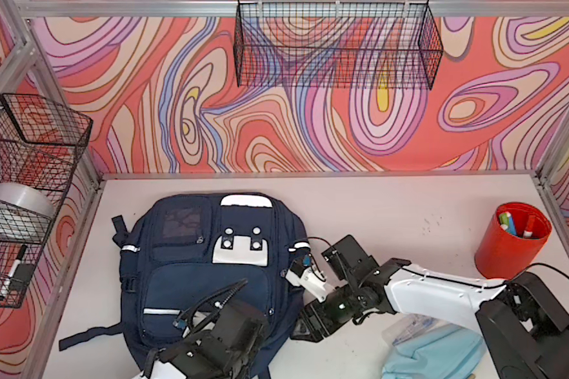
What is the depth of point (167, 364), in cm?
59.5
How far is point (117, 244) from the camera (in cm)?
107.0
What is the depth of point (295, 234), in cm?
104.4
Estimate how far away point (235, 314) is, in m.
0.66
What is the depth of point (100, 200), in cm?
118.8
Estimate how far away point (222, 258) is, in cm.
95.5
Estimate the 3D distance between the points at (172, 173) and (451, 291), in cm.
88.3
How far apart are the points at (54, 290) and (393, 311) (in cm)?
78.4
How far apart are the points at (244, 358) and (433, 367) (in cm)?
37.9
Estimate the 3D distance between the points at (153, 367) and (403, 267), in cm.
37.5
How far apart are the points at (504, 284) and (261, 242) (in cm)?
53.5
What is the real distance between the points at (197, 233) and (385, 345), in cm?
44.9
